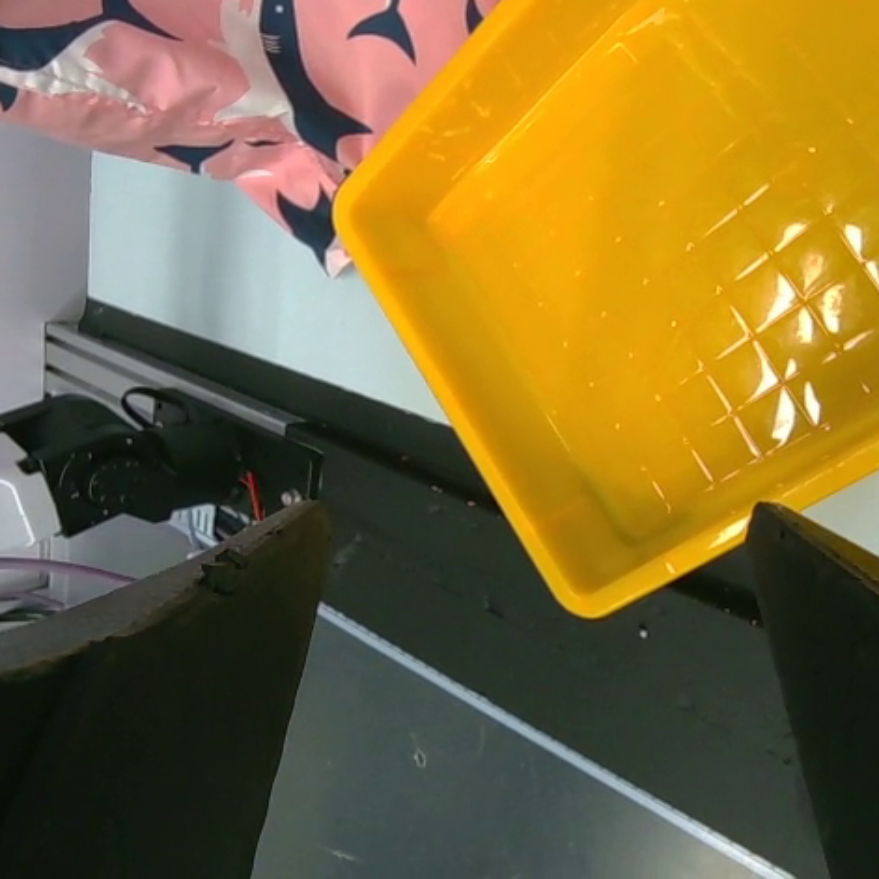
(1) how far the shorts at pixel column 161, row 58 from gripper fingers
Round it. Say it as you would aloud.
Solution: Thirty-five centimetres
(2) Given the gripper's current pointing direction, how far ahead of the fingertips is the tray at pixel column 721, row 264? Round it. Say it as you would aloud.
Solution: Twenty centimetres
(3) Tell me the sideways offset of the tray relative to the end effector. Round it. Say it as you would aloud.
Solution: Right: nine centimetres
